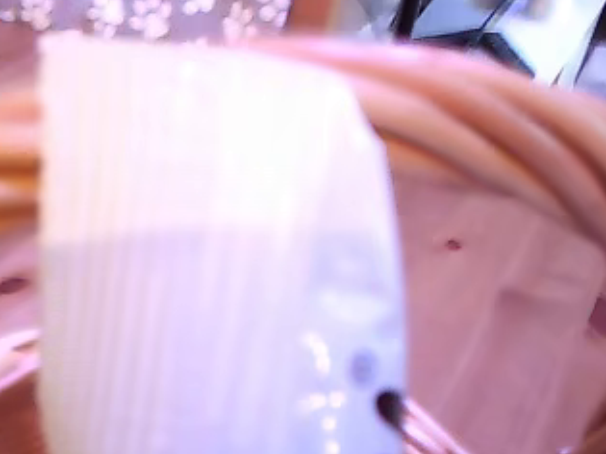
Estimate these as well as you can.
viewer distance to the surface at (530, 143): 0.09m.
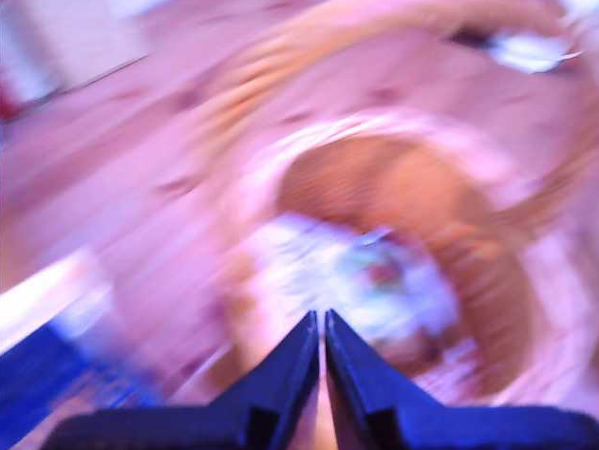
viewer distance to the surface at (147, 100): 0.51m.
